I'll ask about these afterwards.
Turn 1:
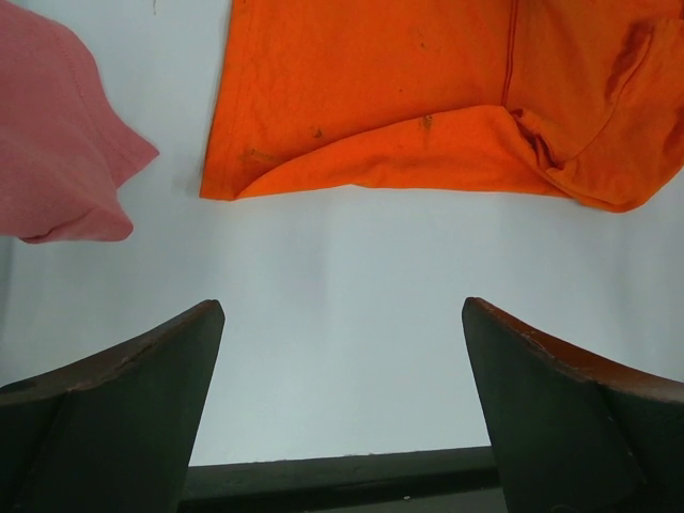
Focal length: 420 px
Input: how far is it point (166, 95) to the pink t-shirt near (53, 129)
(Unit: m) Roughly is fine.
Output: 0.09 metres.
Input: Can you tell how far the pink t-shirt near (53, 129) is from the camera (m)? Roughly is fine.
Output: 0.21 metres.
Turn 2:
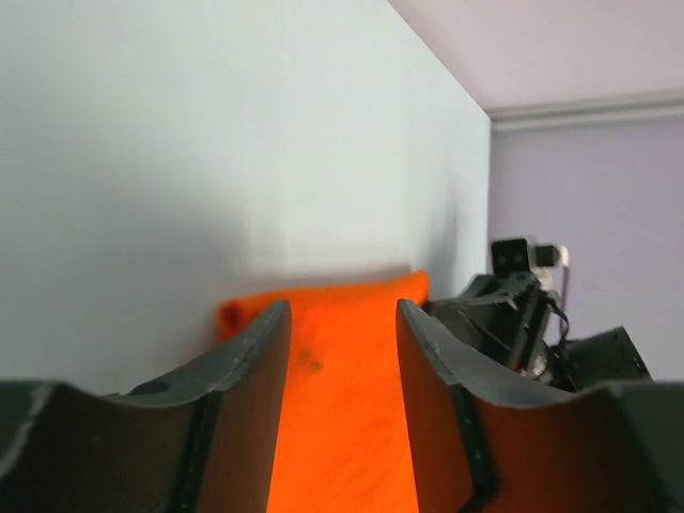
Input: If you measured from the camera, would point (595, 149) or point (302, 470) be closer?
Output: Point (302, 470).
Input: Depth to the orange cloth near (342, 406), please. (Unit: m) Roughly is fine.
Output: 0.21 metres.
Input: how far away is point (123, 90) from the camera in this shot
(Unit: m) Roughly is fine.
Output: 0.11 metres.
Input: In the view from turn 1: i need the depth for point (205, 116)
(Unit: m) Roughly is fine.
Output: 0.28 metres.
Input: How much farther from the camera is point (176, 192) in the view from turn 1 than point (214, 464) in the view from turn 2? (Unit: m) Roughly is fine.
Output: 0.21 metres.
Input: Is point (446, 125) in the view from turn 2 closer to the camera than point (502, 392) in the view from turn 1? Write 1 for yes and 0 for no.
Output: 0
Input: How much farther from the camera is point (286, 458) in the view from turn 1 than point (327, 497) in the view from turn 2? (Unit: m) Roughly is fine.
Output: 0.09 metres.
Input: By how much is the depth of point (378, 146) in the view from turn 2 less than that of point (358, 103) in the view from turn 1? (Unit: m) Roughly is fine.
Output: 0.05 metres.
